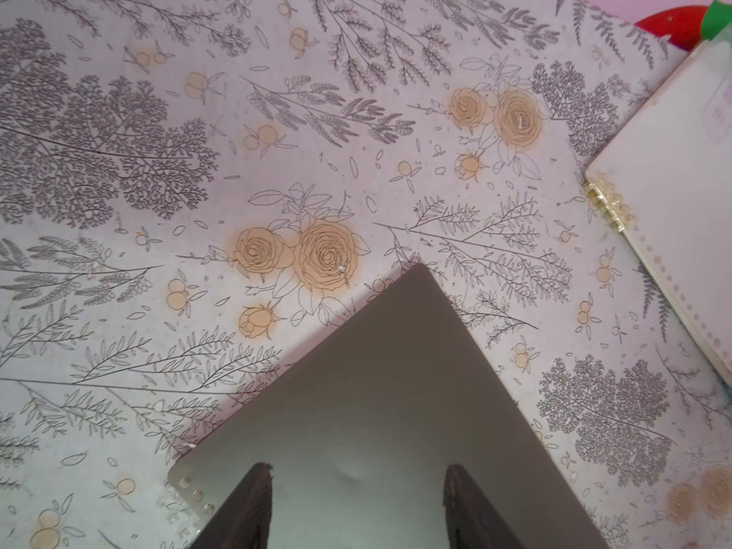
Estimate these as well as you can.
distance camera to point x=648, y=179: 0.255m.
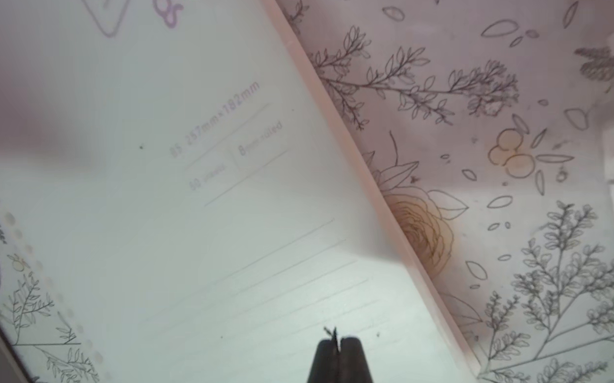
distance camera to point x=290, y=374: 0.164m.
